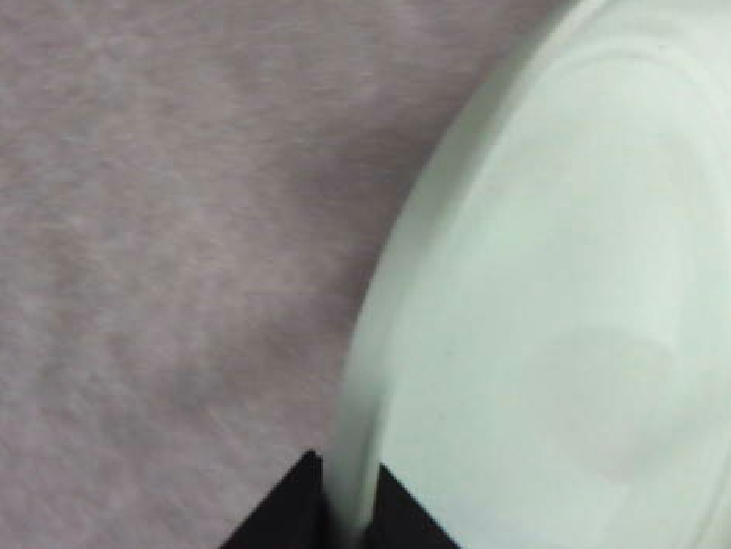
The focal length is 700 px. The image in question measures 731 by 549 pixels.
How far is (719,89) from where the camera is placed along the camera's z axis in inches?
6.60

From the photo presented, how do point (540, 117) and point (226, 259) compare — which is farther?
point (226, 259)

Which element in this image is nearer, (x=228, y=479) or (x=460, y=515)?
(x=460, y=515)

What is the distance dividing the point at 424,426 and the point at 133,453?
12.8 centimetres

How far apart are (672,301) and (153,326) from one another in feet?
0.498

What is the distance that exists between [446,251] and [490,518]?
0.213 feet

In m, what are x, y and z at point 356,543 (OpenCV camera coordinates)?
(-0.001, 0.038, 0.098)

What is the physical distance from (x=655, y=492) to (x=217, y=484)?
0.451ft

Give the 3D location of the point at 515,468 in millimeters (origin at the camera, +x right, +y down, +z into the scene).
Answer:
(34, 44, 159)

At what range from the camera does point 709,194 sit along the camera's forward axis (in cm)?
18.2

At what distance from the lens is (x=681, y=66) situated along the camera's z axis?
0.517 feet

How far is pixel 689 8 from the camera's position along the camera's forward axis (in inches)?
5.84

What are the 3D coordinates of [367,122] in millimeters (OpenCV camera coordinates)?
(0, -51, 240)

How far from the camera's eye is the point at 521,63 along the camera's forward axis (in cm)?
11.9

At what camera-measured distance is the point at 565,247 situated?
154 millimetres

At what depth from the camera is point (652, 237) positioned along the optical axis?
0.172 m

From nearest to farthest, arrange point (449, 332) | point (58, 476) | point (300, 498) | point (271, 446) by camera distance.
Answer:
point (300, 498) < point (449, 332) < point (58, 476) < point (271, 446)

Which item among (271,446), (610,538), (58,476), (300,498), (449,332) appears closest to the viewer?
(300,498)

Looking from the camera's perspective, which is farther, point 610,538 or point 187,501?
point 187,501

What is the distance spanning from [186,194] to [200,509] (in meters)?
0.107

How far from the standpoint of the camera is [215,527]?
23.9 centimetres

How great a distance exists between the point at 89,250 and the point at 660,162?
0.160m

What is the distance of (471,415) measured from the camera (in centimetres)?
14.7
